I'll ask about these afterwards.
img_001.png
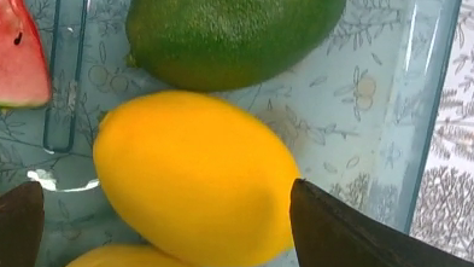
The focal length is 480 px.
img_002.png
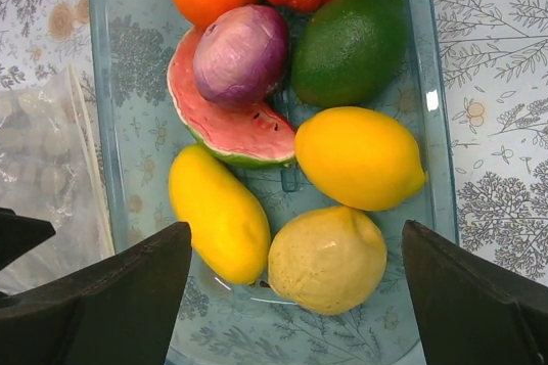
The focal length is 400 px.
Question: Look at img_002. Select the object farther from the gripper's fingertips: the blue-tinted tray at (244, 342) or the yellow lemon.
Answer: the blue-tinted tray

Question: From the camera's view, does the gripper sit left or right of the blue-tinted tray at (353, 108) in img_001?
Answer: left

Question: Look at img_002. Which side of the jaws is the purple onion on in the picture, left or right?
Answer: left

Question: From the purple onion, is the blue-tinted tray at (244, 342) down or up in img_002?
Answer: down

